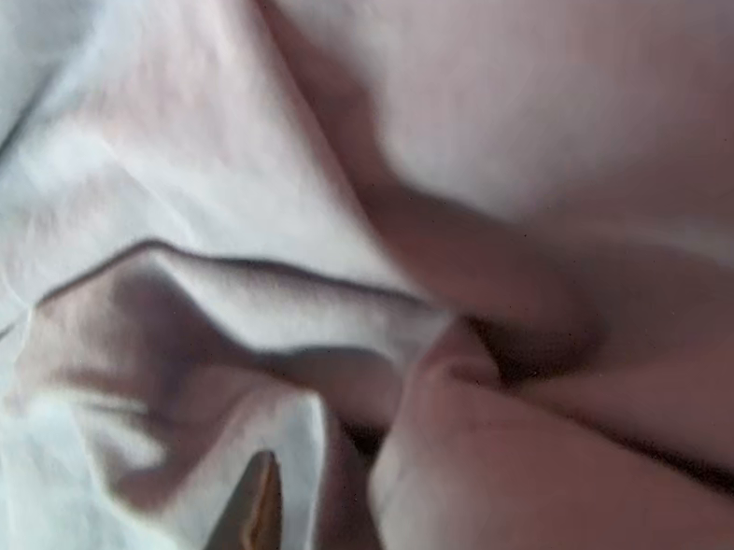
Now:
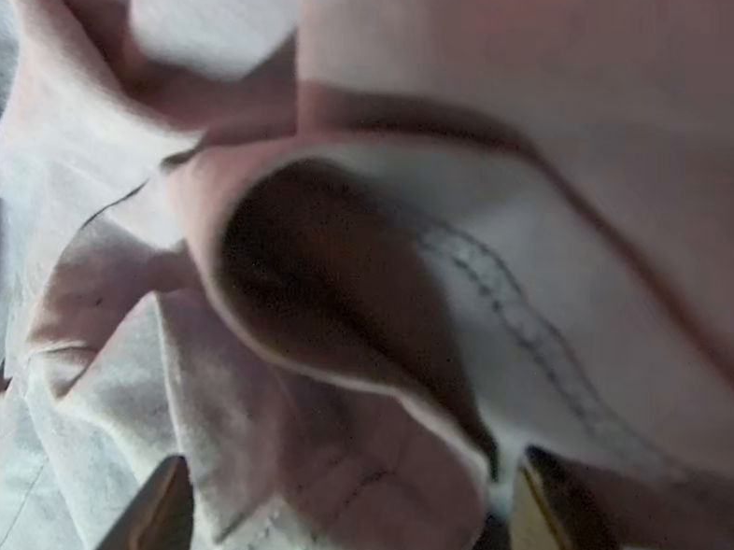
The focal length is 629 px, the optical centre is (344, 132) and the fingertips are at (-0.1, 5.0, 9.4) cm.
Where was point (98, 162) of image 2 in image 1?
[212, 214]
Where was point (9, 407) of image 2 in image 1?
out of view
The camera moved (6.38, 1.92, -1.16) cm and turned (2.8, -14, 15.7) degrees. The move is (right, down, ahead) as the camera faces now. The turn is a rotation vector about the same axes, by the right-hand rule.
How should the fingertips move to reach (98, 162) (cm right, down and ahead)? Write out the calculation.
Same point in image 1: (212, 214)
Lens distortion: small
With the camera's turn undone = (212, 214) rotated by (-2.8, 14, -15.7) degrees = (396, 255)
Parallax in x = 396 - 98 = 298 px
Pixels from centre = 396 - 344 = 52 px
Depth = (focal length * move right - pixels from centre * move ahead) / parallax = (629 * 6.38 - 52 * (-1.16)) / 298 = (4013.02 - (-60.32)) / 298 = 4073.34 / 298 = 13.7 cm
Right of the camera = (x - centre x) * depth / focal length = (98 - 344) * 13.7 / 629 = -5.4 cm
Down from the camera = (y - centre y) * depth / focal length = (162 - 132) * 13.7 / 629 = 0.7 cm
Offset = (right, down, depth) - fingertips = (-5.4, 0.7, 13.7) - (-0.1, 5.0, 9.4) = (-5.3, -4.3, 4.3) cm
Would closing now pinch that exact spot? no
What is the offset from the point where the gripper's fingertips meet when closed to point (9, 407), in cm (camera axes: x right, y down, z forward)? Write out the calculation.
Same point in image 1: out of view, so can't triangulate
Depth by eye ~ 21.1 cm
Right of the camera ~ -11.3 cm
Down from the camera ~ 8.7 cm
Offset = (right, down, depth) - fingertips = (-11.3, 8.7, 21.1) - (-0.1, 5.0, 9.4) = (-11.2, 3.7, 11.7) cm
Would closing now pinch that exact spot? no
